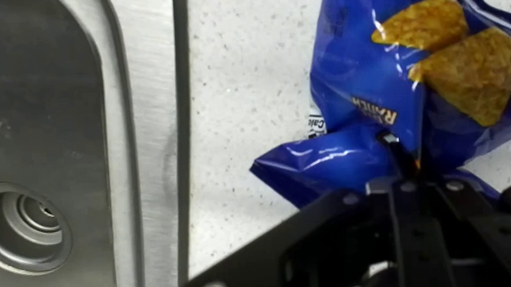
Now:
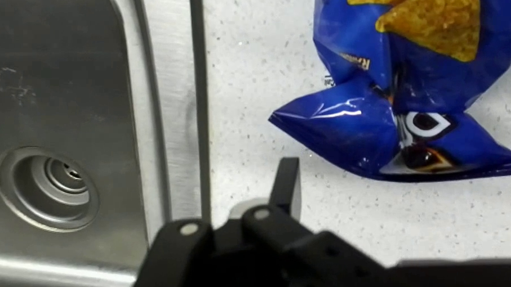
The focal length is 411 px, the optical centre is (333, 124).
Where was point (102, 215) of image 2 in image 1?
[74, 258]
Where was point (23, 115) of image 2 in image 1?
out of view
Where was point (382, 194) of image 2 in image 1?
hidden
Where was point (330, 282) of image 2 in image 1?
on the gripper
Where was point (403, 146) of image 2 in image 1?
moved
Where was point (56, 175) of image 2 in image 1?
[29, 212]
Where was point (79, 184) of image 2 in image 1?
[53, 222]
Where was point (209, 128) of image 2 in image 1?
[191, 179]
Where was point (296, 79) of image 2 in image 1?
[288, 130]
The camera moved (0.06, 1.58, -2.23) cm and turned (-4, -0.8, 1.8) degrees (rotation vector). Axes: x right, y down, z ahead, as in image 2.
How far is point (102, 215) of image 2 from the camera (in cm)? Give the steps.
Match in image 1: (74, 258)
Lens distortion: small
With the camera's turn undone = (74, 258) rotated by (4, 0.8, -1.8) degrees = (91, 234)
Shift in y = 234 - 215 = 19 px
Pixels from centre = 234 - 124 = 110 px
Depth = (focal length · move down - pixels from centre · move ahead) / shift = (411 · 1.58 - 110 · (-2.23)) / 19 = (649.38 - (-245.3)) / 19 = 894.68 / 19 = 47.1 cm
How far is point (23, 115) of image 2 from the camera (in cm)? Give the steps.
Match in image 1: out of view, so can't triangulate
Depth by eye ≈ 42.1 cm
